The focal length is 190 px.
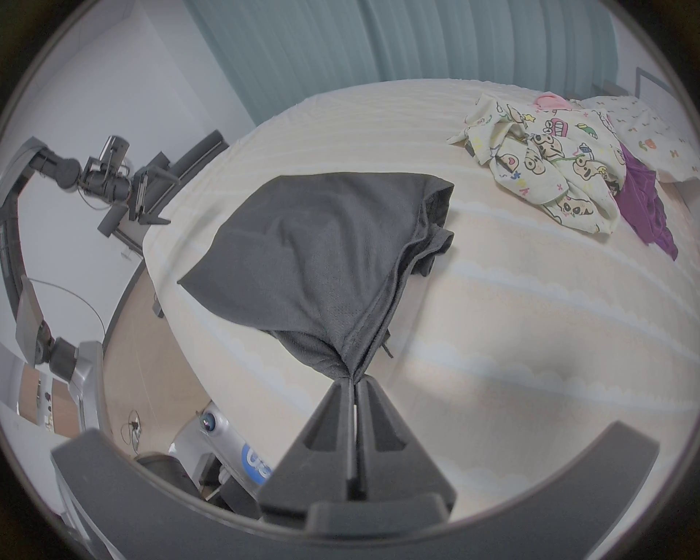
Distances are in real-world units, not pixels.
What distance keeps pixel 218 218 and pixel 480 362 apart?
0.47m

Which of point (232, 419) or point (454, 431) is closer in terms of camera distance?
point (454, 431)

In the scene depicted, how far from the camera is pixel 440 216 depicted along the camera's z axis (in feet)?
0.53

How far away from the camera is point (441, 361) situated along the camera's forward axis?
0.12m

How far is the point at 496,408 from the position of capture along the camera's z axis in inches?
3.66

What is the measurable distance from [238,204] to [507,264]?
1.452ft

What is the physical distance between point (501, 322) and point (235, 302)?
0.801 feet

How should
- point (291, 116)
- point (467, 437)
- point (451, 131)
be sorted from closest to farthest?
point (467, 437), point (451, 131), point (291, 116)

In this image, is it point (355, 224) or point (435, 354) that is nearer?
point (435, 354)

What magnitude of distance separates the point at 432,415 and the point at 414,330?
0.06 metres

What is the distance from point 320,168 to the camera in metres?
0.31

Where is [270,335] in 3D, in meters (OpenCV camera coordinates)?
(-0.074, 0.052, 0.166)

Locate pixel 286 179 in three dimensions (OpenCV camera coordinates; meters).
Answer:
(-0.094, -0.151, 0.256)

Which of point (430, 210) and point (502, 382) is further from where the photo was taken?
point (430, 210)

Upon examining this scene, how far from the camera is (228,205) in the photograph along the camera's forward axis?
35.8 cm

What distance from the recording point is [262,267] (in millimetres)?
187

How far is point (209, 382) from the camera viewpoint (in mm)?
165

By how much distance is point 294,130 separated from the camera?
20.84 inches

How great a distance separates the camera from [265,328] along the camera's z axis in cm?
15.9

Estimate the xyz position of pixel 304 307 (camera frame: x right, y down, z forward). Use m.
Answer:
(-0.037, 0.022, 0.151)

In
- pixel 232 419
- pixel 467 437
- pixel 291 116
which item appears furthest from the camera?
pixel 291 116

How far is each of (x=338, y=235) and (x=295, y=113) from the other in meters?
1.02

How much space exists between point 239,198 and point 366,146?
0.28 meters
